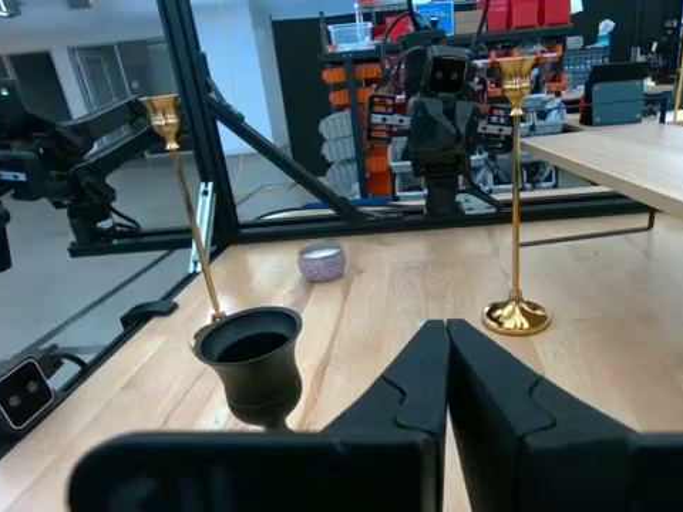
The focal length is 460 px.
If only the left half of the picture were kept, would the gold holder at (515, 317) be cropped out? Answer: Yes.
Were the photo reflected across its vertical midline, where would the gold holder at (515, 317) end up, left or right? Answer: Left.
